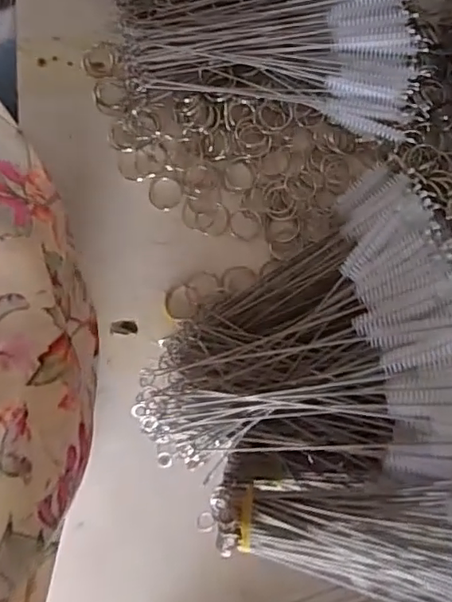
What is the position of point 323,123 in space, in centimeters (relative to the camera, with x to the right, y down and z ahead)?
(7.3, -13.5, 38.3)

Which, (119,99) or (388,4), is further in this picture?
(119,99)

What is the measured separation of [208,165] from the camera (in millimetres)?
403

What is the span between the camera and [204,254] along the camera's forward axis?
411mm

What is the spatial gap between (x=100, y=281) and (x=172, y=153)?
10.3cm

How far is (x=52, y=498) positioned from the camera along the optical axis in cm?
29.9

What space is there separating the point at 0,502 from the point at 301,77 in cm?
29.2

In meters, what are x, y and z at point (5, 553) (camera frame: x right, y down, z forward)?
(-0.082, 0.092, 0.274)

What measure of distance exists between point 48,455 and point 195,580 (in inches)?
7.17

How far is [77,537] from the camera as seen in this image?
430 mm

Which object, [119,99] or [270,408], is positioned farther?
[119,99]

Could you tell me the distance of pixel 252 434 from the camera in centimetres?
38.0

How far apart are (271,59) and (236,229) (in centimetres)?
12.9

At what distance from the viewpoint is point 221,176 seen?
0.40m

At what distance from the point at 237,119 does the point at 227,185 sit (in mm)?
50

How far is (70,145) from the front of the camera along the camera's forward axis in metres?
0.41

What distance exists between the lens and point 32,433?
0.940 feet

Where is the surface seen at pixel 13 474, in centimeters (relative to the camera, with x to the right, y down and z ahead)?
(-8.3, 6.4, 27.5)

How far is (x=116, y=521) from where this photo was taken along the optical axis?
429mm

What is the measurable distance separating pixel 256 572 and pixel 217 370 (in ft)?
0.45

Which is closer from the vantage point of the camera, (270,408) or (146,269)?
(270,408)
